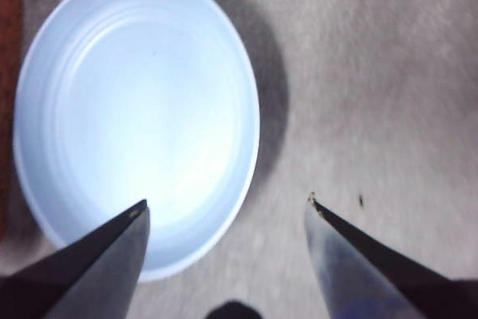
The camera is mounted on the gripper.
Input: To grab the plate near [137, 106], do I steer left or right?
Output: I'd say left.
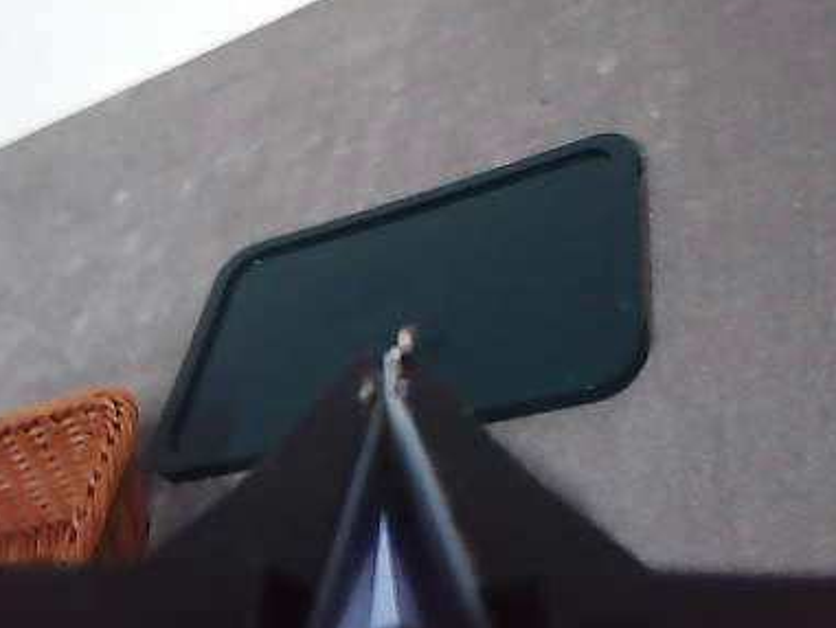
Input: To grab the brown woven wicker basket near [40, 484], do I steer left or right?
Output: I'd say left.
